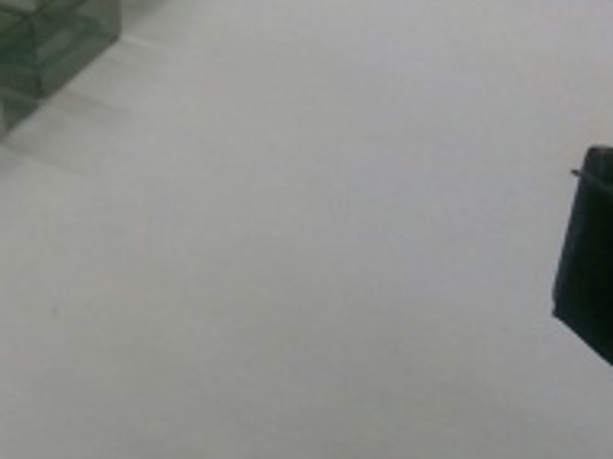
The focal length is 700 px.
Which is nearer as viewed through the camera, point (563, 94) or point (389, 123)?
point (389, 123)

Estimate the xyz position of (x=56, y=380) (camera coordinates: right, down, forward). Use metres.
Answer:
(-0.069, 0.042, 0.186)

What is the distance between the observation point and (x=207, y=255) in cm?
22.5

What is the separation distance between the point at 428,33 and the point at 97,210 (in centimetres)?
18.4

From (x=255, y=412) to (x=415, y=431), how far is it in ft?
0.13

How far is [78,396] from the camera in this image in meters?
0.18

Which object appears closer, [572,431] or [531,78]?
[572,431]

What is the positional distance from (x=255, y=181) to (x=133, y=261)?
2.23 inches

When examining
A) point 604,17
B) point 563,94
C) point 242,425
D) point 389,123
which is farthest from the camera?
point 604,17

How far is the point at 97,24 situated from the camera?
28.8 centimetres

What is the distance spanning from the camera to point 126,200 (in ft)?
0.78

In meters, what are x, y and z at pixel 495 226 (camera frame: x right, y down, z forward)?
(0.060, -0.002, 0.248)

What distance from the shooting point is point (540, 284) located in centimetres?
23.1

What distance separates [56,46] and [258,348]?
0.492 ft

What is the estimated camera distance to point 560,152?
11.02 inches

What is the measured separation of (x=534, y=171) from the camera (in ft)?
0.89

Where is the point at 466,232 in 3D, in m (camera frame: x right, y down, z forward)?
(0.050, 0.001, 0.244)

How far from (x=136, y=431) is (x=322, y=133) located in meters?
0.14

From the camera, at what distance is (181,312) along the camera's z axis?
0.21 metres

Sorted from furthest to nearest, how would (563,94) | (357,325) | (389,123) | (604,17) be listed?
(604,17)
(563,94)
(389,123)
(357,325)

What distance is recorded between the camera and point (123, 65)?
0.975ft

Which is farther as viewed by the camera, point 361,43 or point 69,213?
point 361,43

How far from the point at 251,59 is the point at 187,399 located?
172mm
